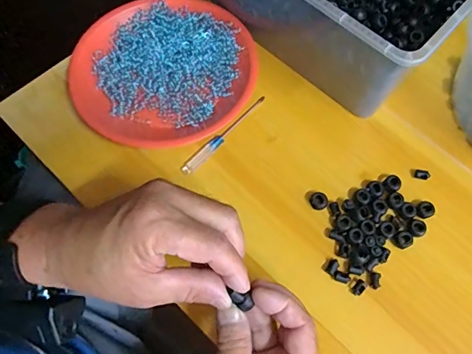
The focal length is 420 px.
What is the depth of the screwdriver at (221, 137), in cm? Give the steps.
Opposite edges: (183, 173), (263, 96)
Physical size parallel to the image plane ≈ 11.9 cm
Size in the image = sqrt((263 - 183)^2 + (173 - 96)^2) = 111 px
Depth = focal length * physical size / size in the image = 420 * 11.9 / 111 = 45.0 cm
